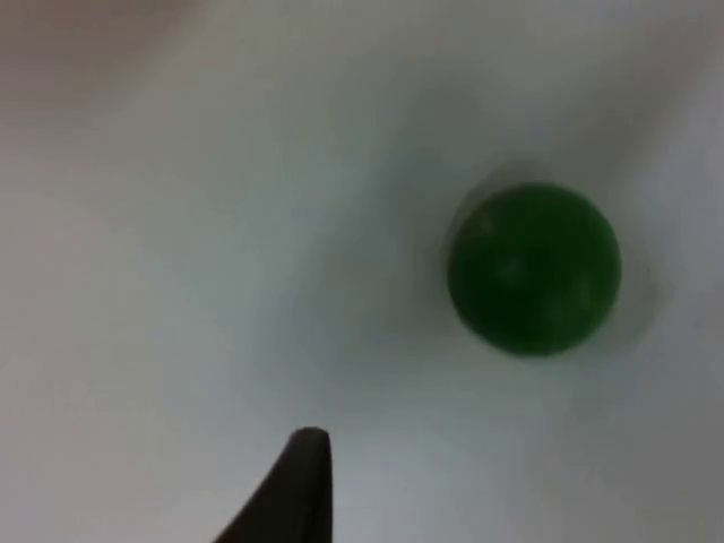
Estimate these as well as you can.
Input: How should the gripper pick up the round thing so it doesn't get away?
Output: Centre the fingers on either side of it and close slowly, since it could roll if nudged.
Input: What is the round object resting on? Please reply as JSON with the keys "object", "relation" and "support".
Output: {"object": "green round object", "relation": "on", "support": "pale grey surface"}
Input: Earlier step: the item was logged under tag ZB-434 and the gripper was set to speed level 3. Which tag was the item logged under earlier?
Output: Tag ZB-434
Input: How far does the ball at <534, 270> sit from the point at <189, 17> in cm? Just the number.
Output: 12.7
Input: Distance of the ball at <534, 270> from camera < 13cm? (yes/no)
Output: no
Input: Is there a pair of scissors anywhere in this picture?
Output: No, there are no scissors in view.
